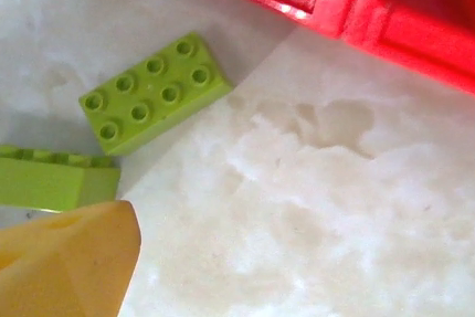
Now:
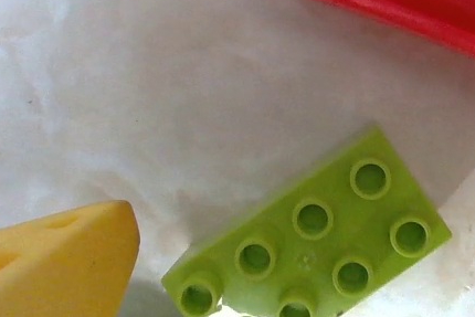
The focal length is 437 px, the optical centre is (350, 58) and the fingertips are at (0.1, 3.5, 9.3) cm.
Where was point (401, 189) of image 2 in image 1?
[199, 55]
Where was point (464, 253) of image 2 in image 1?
[247, 113]
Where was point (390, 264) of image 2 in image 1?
[190, 90]
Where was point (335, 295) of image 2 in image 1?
[161, 104]
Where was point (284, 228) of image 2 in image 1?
[140, 70]
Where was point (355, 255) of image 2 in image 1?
[172, 84]
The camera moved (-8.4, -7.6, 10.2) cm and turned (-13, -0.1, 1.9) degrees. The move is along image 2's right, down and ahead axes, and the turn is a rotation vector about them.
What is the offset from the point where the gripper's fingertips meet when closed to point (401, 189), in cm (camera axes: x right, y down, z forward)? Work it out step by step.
In image 1: (199, 55)
Lens distortion: small
With the camera's turn undone = (199, 55) rotated by (13, 0.1, -1.9) degrees = (194, -41)
Disparity in y = -41 − 189 = -230 px
Pixels from centre = -41 − 58 = -99 px
Depth = (focal length × move down − pixels from centre × move ahead) / disparity = (437 × (-7.6) − (-99) × 10.2) / (-230) = (-3321.2 − (-1009.8)) / (-230) = -2311.4 / (-230) = 10.0 cm
Right of the camera = (x − centre x) × depth / focal length = (401 − 350) × 10.0 / 437 = 1.2 cm
Down from the camera = (y − centre y) × depth / focal length = (189 − 58) × 10.0 / 437 = 3.0 cm
From the fingertips = (right, down, depth) − fingertips = (1.2, 3.0, 10.0) − (0.1, 3.5, 9.3) = (1.1, -0.5, 0.7) cm
Would closing now pinch that exact spot? maybe
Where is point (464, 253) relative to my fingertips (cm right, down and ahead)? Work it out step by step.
In image 1: (247, 113)
Lens distortion: small
With the camera's turn undone = (247, 113) rotated by (13, 0.1, -1.9) degrees = (248, 17)
Disparity in y = 17 − 253 = -236 px
Pixels from centre = 17 − 58 = -41 px
Depth = (focal length × move down − pixels from centre × move ahead) / disparity = (437 × (-7.6) − (-41) × 10.2) / (-236) = (-3321.2 − (-418.2)) / (-236) = -2903 / (-236) = 12.3 cm
Right of the camera = (x − centre x) × depth / focal length = (464 − 350) × 12.3 / 437 = 3.2 cm
Down from the camera = (y − centre y) × depth / focal length = (253 − 58) × 12.3 / 437 = 5.5 cm
From the fingertips = (right, down, depth) − fingertips = (3.2, 5.5, 12.3) − (0.1, 3.5, 9.3) = (3.1, 2.0, 3.0) cm
Would closing now pinch that exact spot? no
